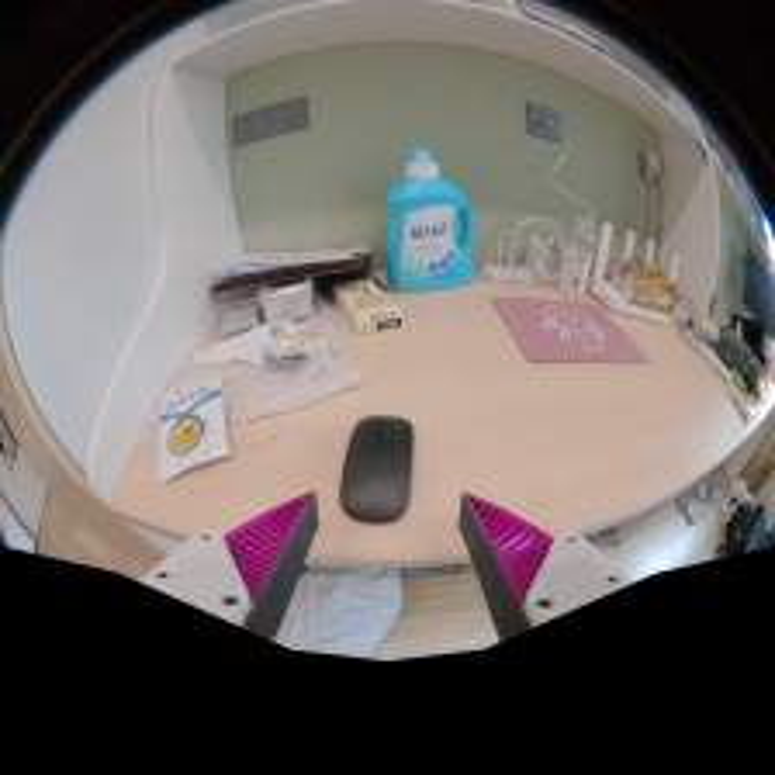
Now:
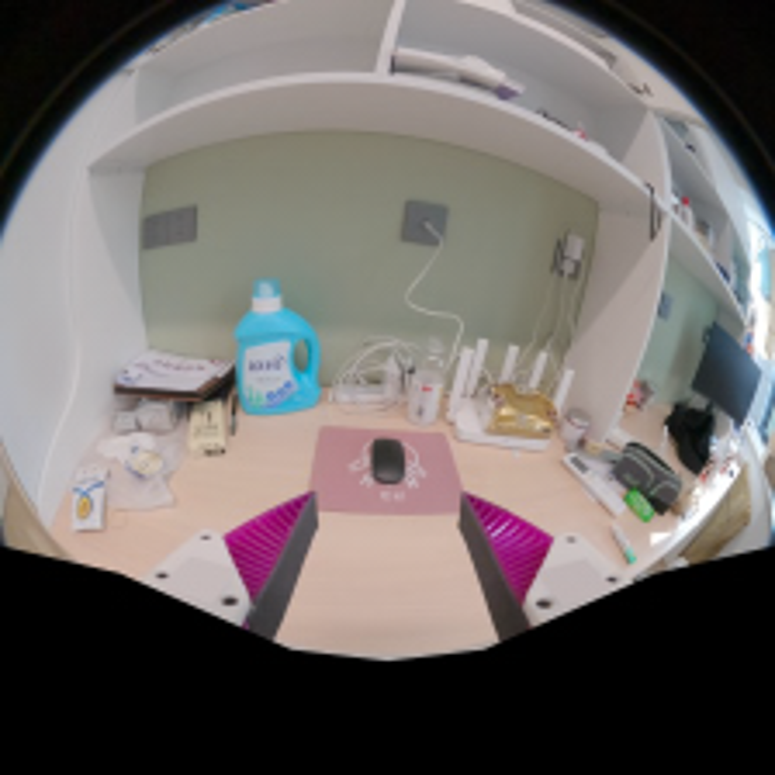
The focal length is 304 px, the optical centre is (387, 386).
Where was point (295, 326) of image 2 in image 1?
[455, 194]
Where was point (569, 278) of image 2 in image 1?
[652, 184]
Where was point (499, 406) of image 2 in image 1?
[637, 278]
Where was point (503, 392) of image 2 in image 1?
[636, 267]
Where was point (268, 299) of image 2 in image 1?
[426, 164]
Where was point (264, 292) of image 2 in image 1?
[421, 158]
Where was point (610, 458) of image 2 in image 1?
[709, 341]
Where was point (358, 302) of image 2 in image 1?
[497, 183]
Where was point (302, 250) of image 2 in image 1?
[439, 133]
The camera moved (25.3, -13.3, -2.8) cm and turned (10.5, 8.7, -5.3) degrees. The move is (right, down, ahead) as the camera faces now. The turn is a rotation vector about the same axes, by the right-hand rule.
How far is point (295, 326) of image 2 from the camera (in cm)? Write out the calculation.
Same point in image 1: (455, 194)
Lens distortion: too large to triangulate
Depth ≈ 55.3 cm
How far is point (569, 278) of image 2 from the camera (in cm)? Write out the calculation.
Same point in image 1: (652, 184)
Lens distortion: too large to triangulate
Depth ≈ 64.0 cm
